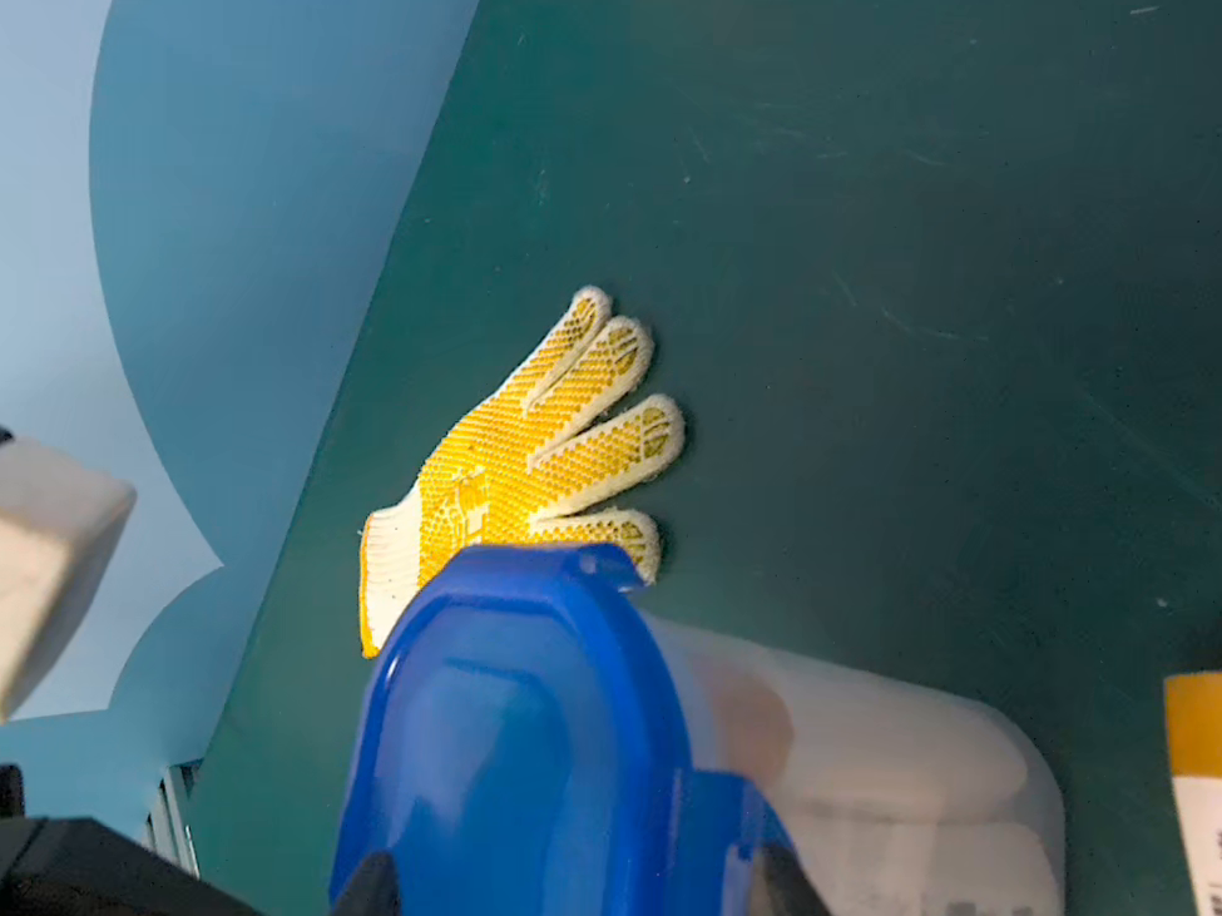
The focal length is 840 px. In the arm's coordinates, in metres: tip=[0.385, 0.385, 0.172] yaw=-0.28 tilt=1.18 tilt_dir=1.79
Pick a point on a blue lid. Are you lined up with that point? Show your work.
Blue lid: pixel (523, 771)
Going straight down, the gripper lands at: (626, 911)
Gap right in the picture ~ -0.019 m
Gap up in the picture ~ 0.016 m
Picture right, in the arm's axes = (cos(yaw), sin(yaw)) = (cos(-0.28), sin(-0.28)) = (0.961, -0.276)
Picture up, in the arm's axes = (-sin(yaw), cos(yaw)) = (0.276, 0.961)
Move = gap right * picture right + gap up * picture up = -0.019 * (0.961, -0.276) + 0.016 * (0.276, 0.961) = (-0.014, 0.021) m
Goal = tip + move = (0.385, 0.385) + (-0.014, 0.021) = (0.371, 0.406) m
Distance to move = sqrt((-0.014)**2 + 0.021**2) = 0.025 m
Lined up (within 0.02 m)? 0.025 >= 0.02, so no
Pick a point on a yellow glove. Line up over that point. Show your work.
Yellow glove: pixel (515, 479)
Going straight down, the gripper lands at: (626, 911)
Gap right in the picture ~ -0.203 m
Gap up in the picture ~ 0.164 m
Picture right, in the arm's axes = (cos(yaw), sin(yaw)) = (cos(-0.28), sin(-0.28)) = (0.961, -0.276)
Picture up, in the arm's axes = (-sin(yaw), cos(yaw)) = (0.276, 0.961)
Move = gap right * picture right + gap up * picture up = -0.203 * (0.961, -0.276) + 0.164 * (0.276, 0.961) = (-0.150, 0.214) m
Goal = tip + move = (0.385, 0.385) + (-0.150, 0.214) = (0.235, 0.599) m
Distance to move = sqrt((-0.150)**2 + 0.214**2) = 0.261 m
Lined up to begin with (within 0.02 m)? 0.261 >= 0.02, so no
